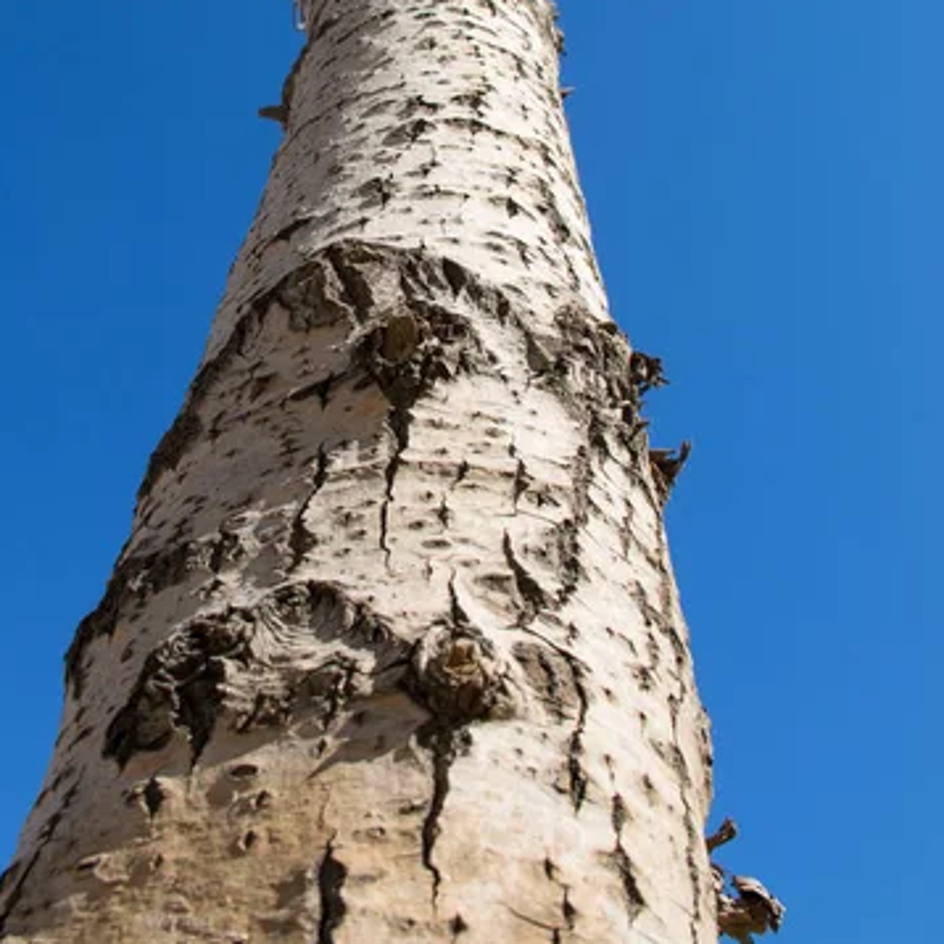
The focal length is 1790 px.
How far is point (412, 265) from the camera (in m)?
1.054
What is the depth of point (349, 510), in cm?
86.7
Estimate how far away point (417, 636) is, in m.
0.780
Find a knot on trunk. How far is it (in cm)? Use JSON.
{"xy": [257, 671], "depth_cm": 78.1}
